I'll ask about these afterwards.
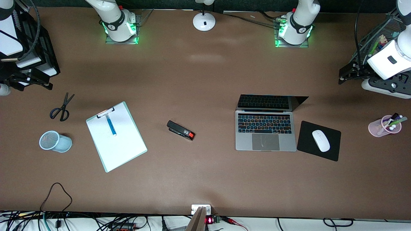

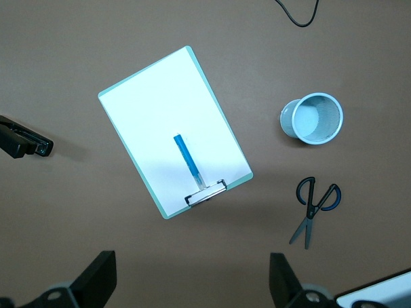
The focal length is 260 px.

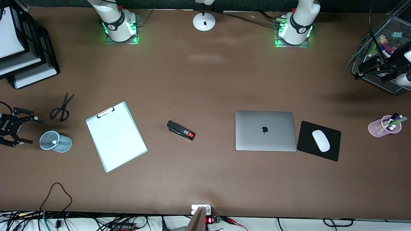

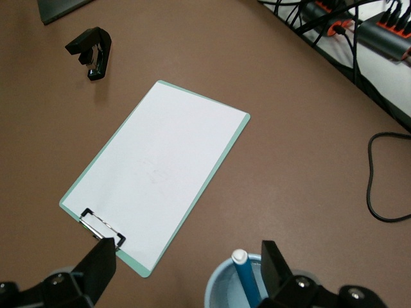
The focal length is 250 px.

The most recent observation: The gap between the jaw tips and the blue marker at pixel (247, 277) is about 10.5cm.
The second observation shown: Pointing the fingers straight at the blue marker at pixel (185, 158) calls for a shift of 4.3cm left and 2.6cm up.
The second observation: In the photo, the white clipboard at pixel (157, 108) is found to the left of the gripper.
